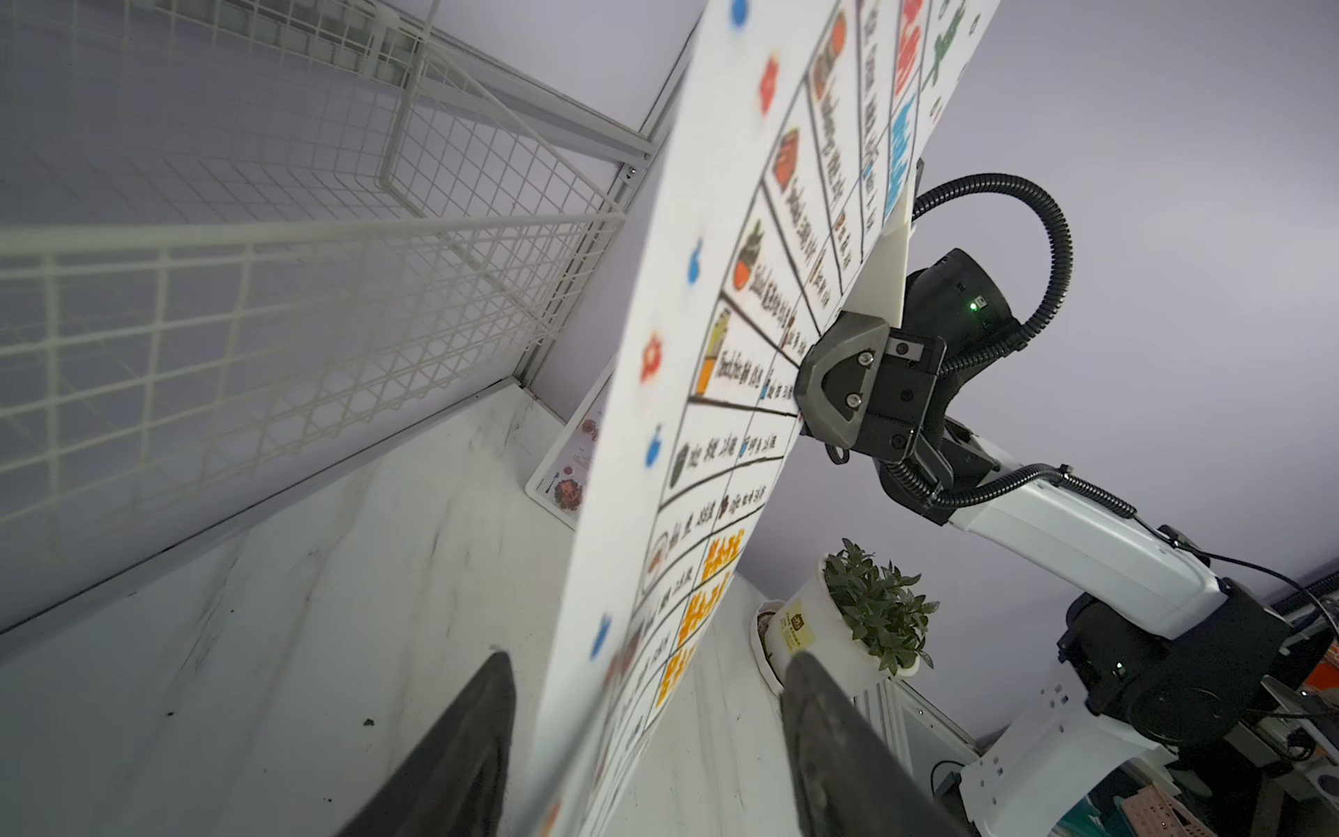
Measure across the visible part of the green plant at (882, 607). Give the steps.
Real span ≈ 11.8 cm
Edges: (852, 636), (918, 574)
Span in the image = √((918 - 852)² + (636 - 574)²) = 91 px
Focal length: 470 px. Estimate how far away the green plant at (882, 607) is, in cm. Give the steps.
Depth = focal length × real span / span in the image = 470 × 11.8 / 91 = 60.9 cm
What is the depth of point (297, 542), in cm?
42.0
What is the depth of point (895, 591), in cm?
59.2
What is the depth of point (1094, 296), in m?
0.573
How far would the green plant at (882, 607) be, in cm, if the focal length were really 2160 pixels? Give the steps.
Depth = focal length × real span / span in the image = 2160 × 11.8 / 91 = 280.1 cm
